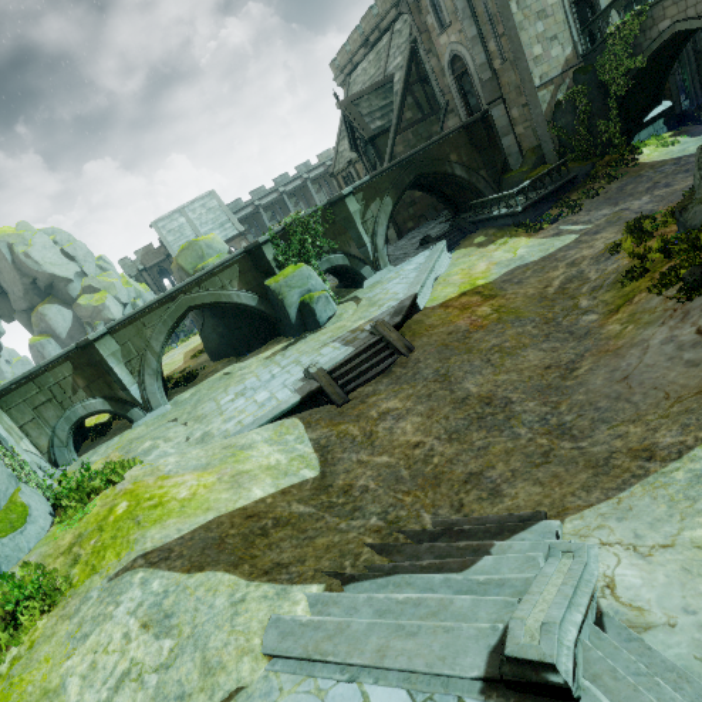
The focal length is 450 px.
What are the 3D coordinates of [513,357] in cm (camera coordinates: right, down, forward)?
(467, 23, 1347)

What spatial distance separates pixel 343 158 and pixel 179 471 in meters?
37.8

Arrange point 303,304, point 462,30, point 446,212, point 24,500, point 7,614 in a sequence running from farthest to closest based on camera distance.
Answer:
point 446,212 → point 462,30 → point 303,304 → point 24,500 → point 7,614

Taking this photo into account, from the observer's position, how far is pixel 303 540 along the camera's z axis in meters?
8.87

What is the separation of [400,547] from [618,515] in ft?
11.3

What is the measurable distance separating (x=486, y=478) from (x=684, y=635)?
14.3 ft

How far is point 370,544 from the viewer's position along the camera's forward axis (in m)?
8.27

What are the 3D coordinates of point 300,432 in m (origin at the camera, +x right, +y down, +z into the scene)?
(-1.58, 2.54, 13.77)

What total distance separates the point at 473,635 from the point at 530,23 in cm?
2896

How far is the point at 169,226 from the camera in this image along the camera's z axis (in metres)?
53.9

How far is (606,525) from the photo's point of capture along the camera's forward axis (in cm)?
685

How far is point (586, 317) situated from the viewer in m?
14.2

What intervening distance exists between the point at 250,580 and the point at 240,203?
197 feet

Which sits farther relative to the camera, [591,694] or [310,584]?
[310,584]

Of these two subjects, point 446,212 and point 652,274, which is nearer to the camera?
point 652,274

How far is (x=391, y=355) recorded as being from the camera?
16.4 meters

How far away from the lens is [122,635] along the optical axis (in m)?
7.31

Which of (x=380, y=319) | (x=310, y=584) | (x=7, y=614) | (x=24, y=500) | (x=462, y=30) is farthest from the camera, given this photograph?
(x=462, y=30)

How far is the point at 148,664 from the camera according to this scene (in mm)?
6737

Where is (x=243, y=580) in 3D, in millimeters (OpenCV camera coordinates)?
(-1935, 4123, 7836)

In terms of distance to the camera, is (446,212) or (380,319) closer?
(380,319)

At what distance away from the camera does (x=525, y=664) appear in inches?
177

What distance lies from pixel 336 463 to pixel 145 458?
7.97 m
